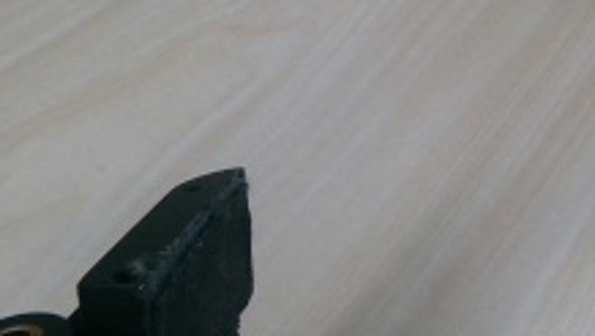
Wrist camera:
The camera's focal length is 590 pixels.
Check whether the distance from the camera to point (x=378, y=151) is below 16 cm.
No
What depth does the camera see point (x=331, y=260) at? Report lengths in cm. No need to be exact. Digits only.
18
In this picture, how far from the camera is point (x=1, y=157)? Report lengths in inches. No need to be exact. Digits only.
8
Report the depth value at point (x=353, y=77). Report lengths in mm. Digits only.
219
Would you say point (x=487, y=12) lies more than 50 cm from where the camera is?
No
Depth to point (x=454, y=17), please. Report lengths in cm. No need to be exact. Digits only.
24
